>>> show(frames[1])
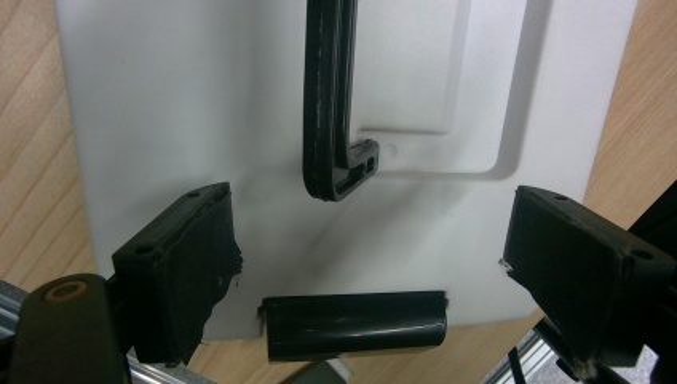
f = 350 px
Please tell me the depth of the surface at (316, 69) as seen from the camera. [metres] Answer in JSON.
{"result_m": 0.068}
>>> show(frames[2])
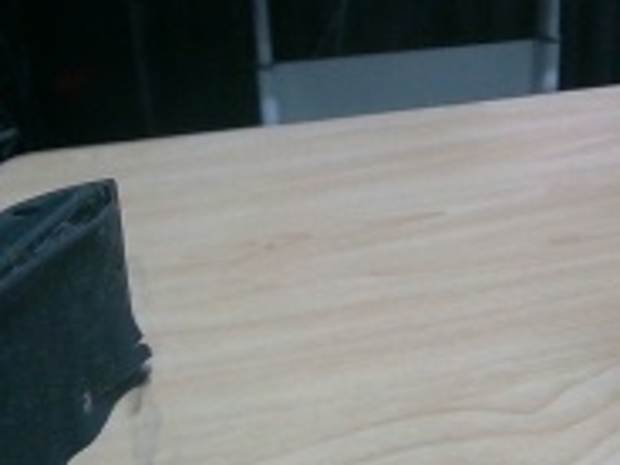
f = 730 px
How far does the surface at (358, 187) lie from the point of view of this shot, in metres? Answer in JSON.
{"result_m": 0.429}
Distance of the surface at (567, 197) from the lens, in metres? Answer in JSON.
{"result_m": 0.392}
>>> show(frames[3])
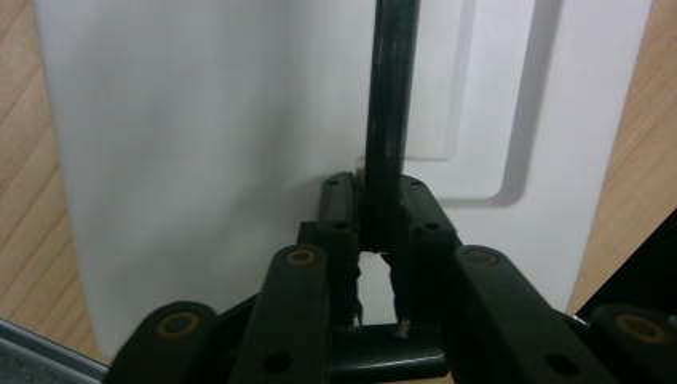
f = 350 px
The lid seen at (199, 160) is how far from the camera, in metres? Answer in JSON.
{"result_m": 0.120}
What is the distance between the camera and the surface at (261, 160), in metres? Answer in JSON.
{"result_m": 0.120}
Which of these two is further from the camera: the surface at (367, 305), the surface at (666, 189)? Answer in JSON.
{"result": "surface at (666, 189)"}
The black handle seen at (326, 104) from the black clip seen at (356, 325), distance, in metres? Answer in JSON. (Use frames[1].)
{"result_m": 0.093}
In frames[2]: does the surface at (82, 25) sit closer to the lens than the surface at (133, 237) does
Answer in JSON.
{"result": false}
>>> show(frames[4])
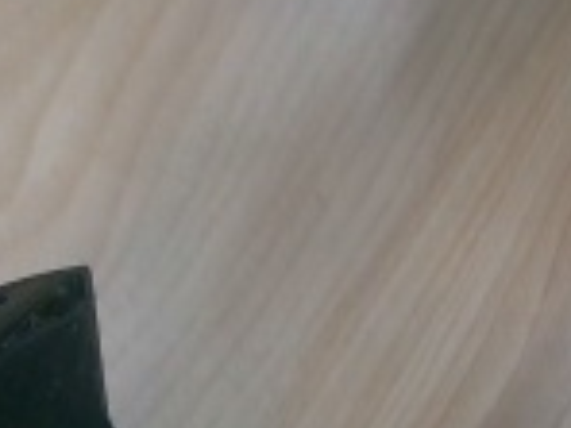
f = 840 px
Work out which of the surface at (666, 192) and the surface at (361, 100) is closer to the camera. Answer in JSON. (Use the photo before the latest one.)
{"result": "surface at (361, 100)"}
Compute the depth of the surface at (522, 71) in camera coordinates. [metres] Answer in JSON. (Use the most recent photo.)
{"result_m": 0.186}
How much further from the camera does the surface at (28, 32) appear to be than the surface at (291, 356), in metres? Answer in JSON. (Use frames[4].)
{"result_m": 0.033}
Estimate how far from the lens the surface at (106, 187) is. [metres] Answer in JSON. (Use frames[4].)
{"result_m": 0.190}
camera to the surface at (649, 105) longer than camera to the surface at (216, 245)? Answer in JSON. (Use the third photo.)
{"result": true}
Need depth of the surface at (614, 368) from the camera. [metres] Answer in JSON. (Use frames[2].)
{"result_m": 0.250}
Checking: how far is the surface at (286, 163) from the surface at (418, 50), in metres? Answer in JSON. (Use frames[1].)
{"result_m": 0.059}
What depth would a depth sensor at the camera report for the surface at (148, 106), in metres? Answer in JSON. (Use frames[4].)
{"result_m": 0.195}
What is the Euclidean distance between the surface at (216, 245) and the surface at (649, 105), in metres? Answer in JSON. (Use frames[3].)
{"result_m": 0.190}
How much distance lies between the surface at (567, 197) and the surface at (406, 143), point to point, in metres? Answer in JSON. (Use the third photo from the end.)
{"result_m": 0.137}
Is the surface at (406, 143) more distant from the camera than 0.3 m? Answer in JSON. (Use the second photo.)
{"result": true}
